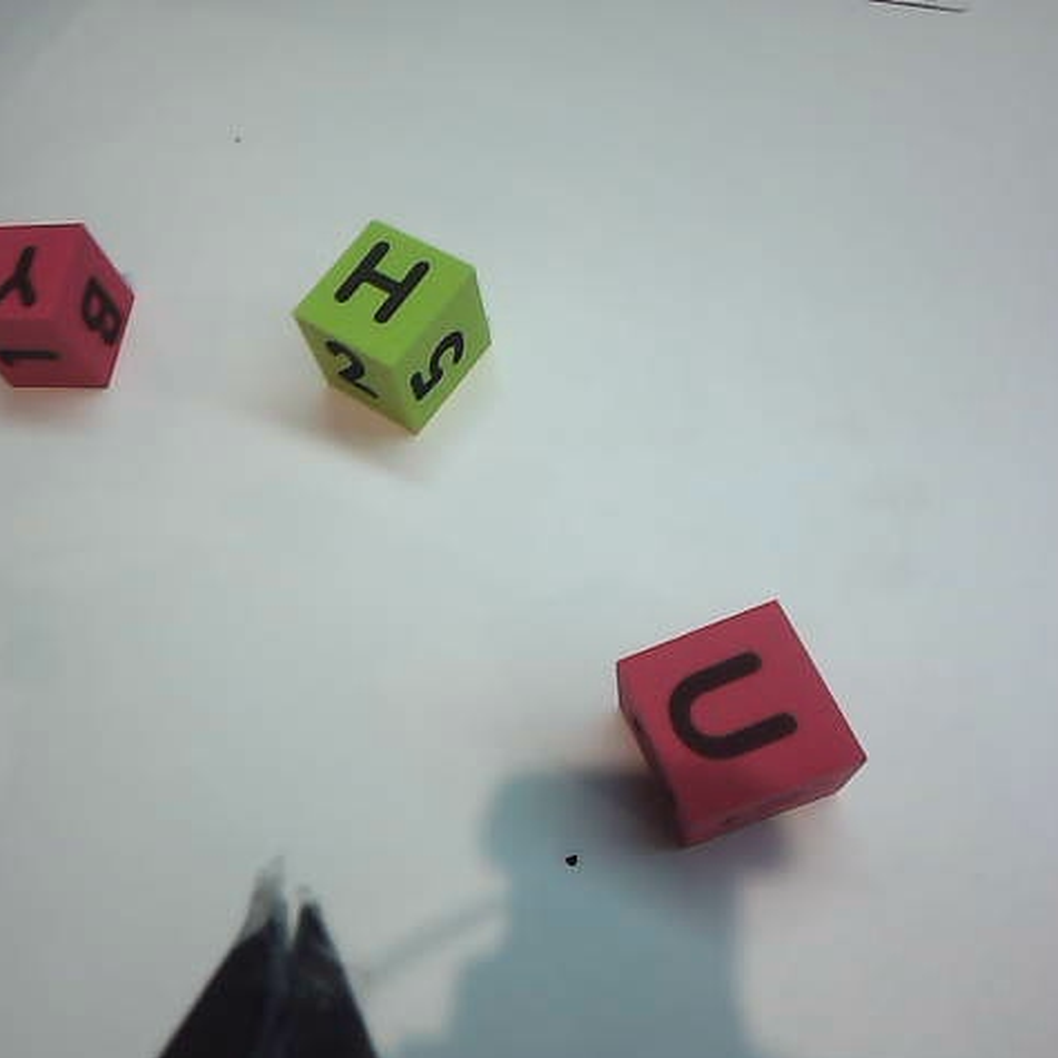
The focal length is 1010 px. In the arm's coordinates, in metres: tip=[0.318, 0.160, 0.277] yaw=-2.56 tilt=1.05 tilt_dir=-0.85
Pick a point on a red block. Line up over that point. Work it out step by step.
Red block: pixel (738, 725)
Spot straight below the gripper: (539, 1025)
Gap right in the image ≈ 0.063 m
Gap up in the image ≈ 0.074 m
Image right, in the arm's axes = (cos(yaw), sin(yaw)) = (cos(-2.56), sin(-2.56)) = (-0.836, -0.549)
Image up, in the arm's axes = (-sin(yaw), cos(yaw)) = (0.549, -0.836)
Move = gap right * image right + gap up * image up = 0.063 * (-0.836, -0.549) + 0.074 * (0.549, -0.836) = (-0.012, -0.096) m
Target = tip + move = (0.318, 0.160) + (-0.012, -0.096) = (0.306, 0.064) m
Distance to move = sqrt((-0.012)^2 + (-0.096)^2) = 0.097 m
Lined up before the move (within 0.02 m)? 0.097 >= 0.02, so no
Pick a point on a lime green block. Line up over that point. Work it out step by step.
Lime green block: pixel (393, 321)
Spot straight below the gripper: (539, 1025)
Gap right in the image ≈ -0.036 m
Gap up in the image ≈ 0.229 m
Image right, in the arm's axes = (cos(yaw), sin(yaw)) = (cos(-2.56), sin(-2.56)) = (-0.836, -0.549)
Image up, in the arm's axes = (-sin(yaw), cos(yaw)) = (0.549, -0.836)
Move = gap right * image right + gap up * image up = -0.036 * (-0.836, -0.549) + 0.229 * (0.549, -0.836) = (0.156, -0.172) m
Target = tip + move = (0.318, 0.160) + (0.156, -0.172) = (0.474, -0.012) m
Distance to move = sqrt(0.156^2 + (-0.172)^2) = 0.232 m
Lined up before the move (within 0.02 m)? 0.232 >= 0.02, so no
